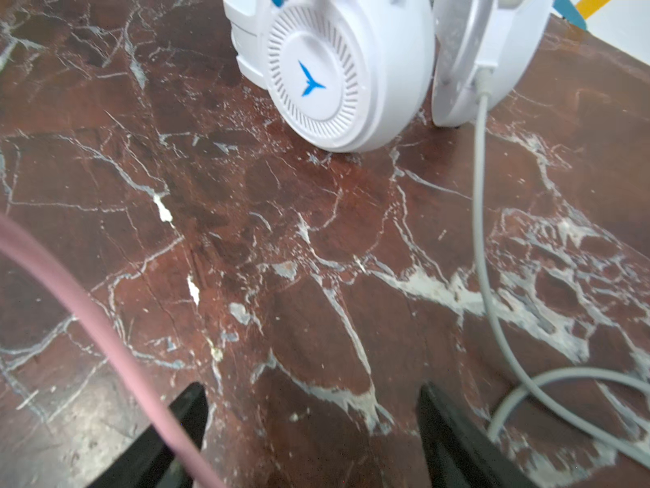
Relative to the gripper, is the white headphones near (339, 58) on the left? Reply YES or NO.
NO
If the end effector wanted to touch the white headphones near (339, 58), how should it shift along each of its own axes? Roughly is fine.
right: 2cm, up: 10cm, forward: 8cm
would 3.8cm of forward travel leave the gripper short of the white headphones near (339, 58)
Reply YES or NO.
YES
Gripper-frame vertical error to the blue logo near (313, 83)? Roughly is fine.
up: 9cm
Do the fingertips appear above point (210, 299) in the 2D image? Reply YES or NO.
NO
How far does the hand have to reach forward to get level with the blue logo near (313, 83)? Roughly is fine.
approx. 9cm
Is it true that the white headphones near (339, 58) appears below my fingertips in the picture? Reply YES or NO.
NO
